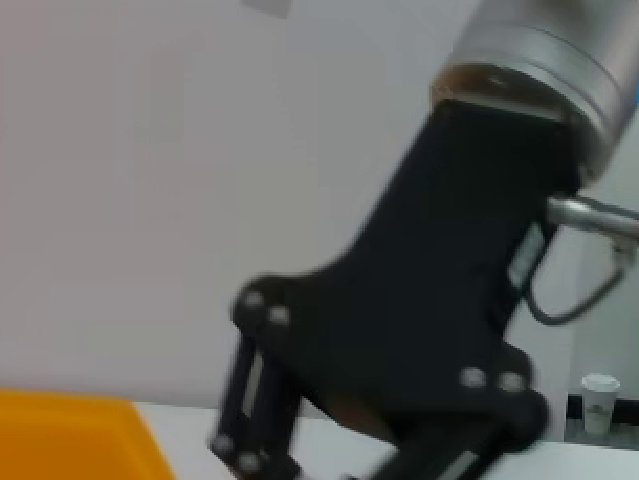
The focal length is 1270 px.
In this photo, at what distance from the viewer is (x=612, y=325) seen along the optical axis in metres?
2.682

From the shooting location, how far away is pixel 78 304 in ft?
2.708

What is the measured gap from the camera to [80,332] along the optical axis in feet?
2.721

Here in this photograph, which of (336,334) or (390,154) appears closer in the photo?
(336,334)

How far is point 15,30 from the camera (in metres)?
0.793

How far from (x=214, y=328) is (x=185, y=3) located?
200mm

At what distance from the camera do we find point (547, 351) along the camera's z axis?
2.556 ft

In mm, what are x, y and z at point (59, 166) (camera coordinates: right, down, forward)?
(-158, -45, 807)

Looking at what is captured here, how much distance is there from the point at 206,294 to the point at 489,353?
499 millimetres

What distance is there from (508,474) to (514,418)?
1.382 feet

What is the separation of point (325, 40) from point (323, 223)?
0.360ft

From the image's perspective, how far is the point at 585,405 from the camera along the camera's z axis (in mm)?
2766

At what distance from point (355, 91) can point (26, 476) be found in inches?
13.88

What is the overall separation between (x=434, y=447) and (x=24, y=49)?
54.4 cm

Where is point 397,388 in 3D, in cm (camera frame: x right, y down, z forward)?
(2.0, 3.8, 32.2)

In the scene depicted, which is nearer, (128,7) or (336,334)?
(336,334)

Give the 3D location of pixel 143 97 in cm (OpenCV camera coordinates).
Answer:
(-10.5, -8.6, 78.8)

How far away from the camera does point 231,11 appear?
76.8 cm

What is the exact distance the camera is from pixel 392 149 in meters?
0.768

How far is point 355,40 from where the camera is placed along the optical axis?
0.758 meters
